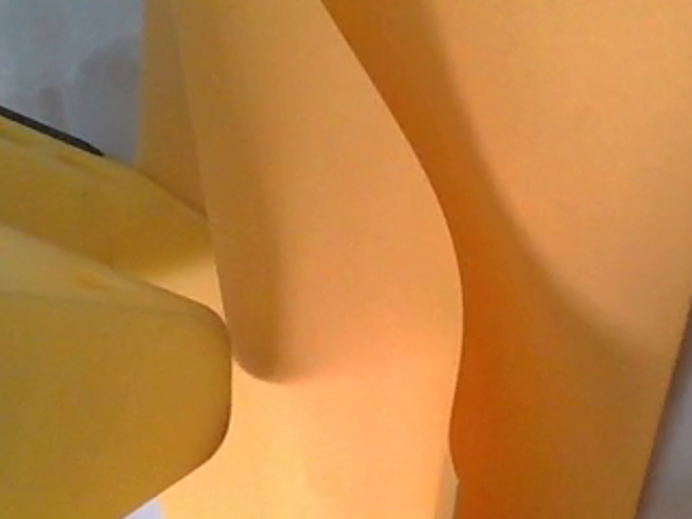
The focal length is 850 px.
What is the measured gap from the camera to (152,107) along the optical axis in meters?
0.137

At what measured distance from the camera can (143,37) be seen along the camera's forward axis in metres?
0.137

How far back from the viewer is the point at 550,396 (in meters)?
0.084

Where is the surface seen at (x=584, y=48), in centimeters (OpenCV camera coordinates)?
(2.2, -1.9, 8.0)

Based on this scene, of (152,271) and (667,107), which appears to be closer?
(667,107)

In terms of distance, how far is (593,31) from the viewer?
0.260 feet

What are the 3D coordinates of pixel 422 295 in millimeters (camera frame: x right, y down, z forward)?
(9, 4, 94)

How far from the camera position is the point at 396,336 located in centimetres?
9.8

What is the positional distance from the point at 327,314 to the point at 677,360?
44 millimetres

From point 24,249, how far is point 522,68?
0.050 m

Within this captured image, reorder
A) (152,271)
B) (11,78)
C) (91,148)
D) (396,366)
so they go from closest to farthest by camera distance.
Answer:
(396,366)
(152,271)
(91,148)
(11,78)

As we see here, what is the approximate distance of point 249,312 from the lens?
11.6 cm

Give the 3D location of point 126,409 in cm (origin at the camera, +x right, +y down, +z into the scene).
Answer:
(-2.0, 1.4, 8.0)

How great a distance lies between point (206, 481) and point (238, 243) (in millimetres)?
41

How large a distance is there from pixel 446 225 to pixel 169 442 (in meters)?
0.036

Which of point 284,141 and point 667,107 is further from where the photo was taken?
point 284,141

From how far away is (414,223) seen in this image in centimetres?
9.4

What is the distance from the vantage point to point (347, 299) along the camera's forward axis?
10.2 cm

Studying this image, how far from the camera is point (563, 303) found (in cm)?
8.3

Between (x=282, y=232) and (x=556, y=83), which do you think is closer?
(x=556, y=83)

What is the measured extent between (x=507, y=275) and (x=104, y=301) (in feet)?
0.127

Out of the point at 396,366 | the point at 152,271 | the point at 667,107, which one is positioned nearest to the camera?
the point at 667,107

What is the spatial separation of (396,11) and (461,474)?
1.99 inches
